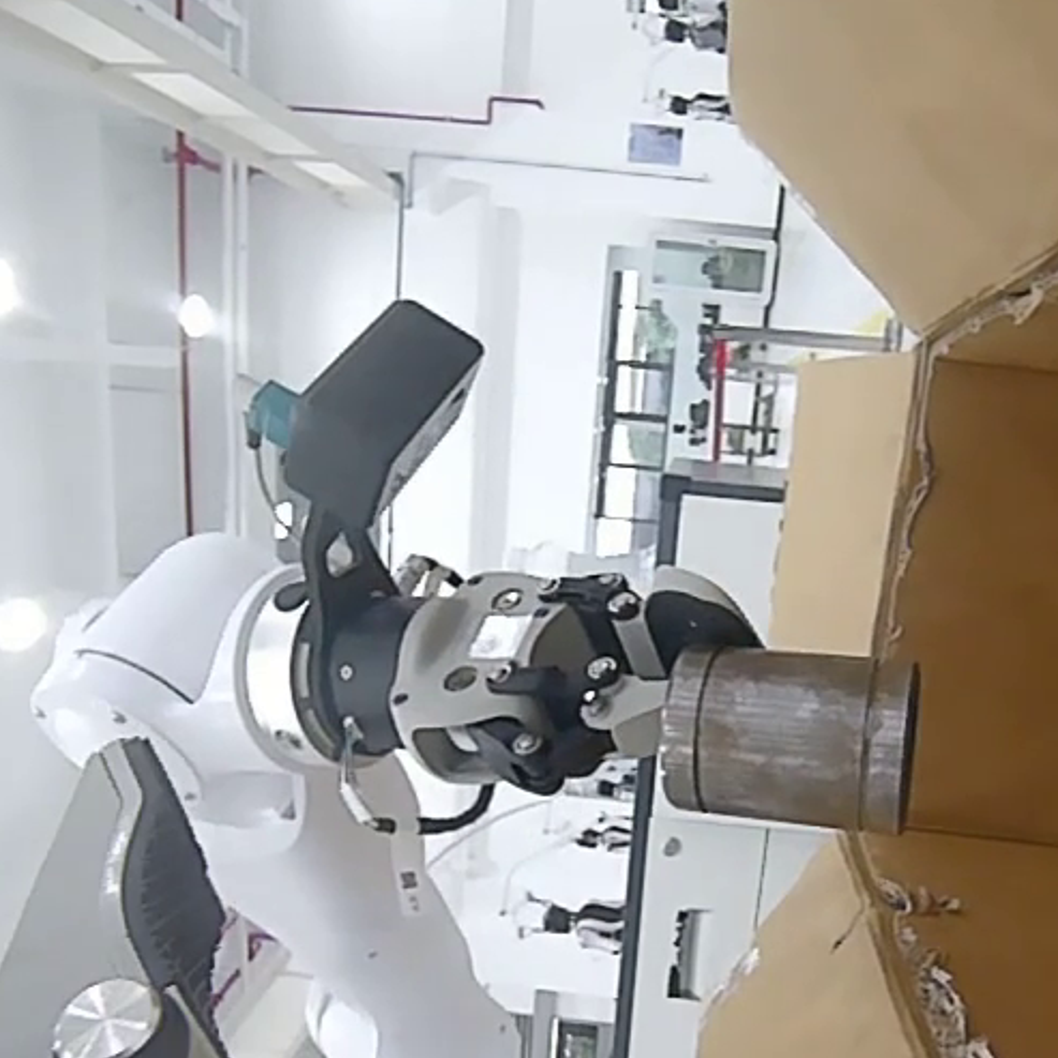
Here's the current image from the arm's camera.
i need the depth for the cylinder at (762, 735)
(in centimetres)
Roughly 30.3 cm
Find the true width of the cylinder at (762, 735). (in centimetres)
Roughly 5.0 cm
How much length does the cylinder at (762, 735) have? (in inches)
Roughly 2.8 in
